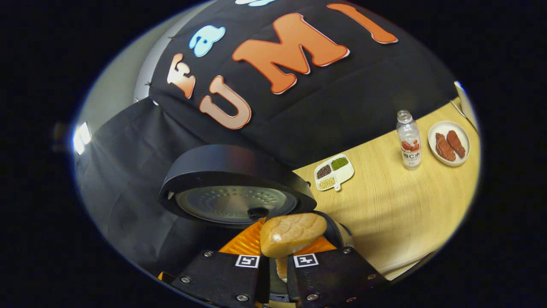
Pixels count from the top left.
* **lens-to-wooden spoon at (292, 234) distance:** 74 millimetres.
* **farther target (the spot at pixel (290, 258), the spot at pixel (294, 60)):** The spot at pixel (294, 60).
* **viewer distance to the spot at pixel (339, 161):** 511 millimetres.
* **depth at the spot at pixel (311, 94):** 451 millimetres.
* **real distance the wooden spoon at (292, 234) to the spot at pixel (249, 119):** 615 millimetres.
